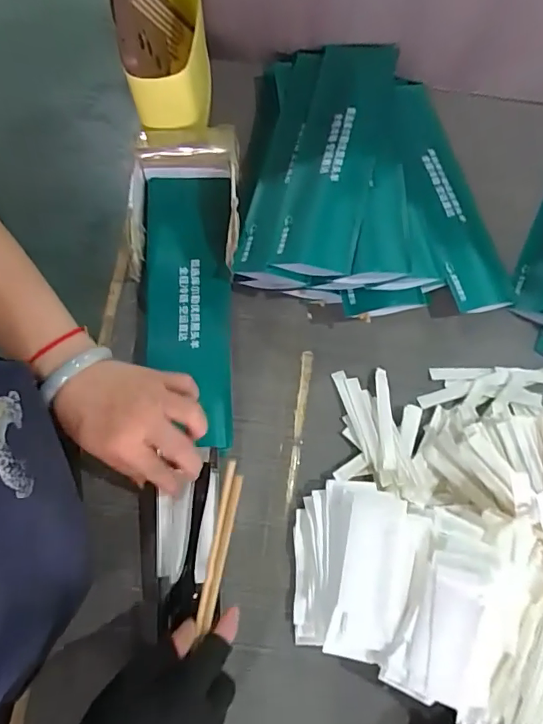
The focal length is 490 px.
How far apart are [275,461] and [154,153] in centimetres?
31.6

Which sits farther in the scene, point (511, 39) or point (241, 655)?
point (511, 39)

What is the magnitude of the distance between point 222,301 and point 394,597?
0.994ft

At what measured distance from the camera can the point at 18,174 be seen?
57.90 inches

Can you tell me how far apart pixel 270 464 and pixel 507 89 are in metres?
0.48

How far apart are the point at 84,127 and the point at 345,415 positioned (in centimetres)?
120.4

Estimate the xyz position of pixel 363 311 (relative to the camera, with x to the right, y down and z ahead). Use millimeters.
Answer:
(86, -47, 460)

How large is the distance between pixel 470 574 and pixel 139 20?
1.712ft

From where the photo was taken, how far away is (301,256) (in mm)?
437

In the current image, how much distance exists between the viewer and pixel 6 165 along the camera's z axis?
148.2 centimetres

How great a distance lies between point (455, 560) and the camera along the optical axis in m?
0.38

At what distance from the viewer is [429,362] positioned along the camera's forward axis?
0.48 m

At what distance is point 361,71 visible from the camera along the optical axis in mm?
515

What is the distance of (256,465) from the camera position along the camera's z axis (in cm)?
46.0

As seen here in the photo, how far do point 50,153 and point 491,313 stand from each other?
1344 millimetres

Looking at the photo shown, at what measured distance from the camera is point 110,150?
1278 millimetres

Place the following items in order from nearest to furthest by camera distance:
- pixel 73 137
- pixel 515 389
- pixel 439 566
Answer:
pixel 439 566 < pixel 515 389 < pixel 73 137

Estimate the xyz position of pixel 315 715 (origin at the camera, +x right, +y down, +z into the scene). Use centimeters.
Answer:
(3.7, 29.7, 41.1)

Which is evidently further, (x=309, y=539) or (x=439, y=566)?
(x=309, y=539)

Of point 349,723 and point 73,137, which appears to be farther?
point 73,137

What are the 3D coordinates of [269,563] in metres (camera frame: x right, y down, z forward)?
(-0.001, 0.181, 0.439)

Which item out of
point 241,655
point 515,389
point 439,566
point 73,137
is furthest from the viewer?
point 73,137

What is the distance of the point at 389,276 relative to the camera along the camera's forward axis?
0.44 metres
